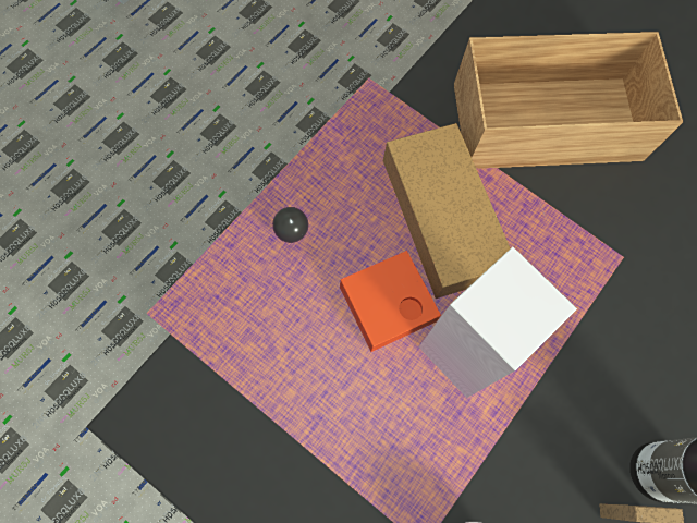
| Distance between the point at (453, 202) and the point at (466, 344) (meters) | 0.195 m |
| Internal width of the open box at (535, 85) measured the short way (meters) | 0.113 m |
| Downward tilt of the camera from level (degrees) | 71 deg |
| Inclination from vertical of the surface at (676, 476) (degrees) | 0 deg |
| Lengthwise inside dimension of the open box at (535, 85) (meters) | 0.214 m |
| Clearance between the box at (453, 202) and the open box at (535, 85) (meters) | 0.007 m |
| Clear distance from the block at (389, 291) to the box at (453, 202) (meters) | 0.011 m |
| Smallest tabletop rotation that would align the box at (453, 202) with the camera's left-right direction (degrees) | 72 deg |
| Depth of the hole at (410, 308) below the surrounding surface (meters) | 0.009 m |
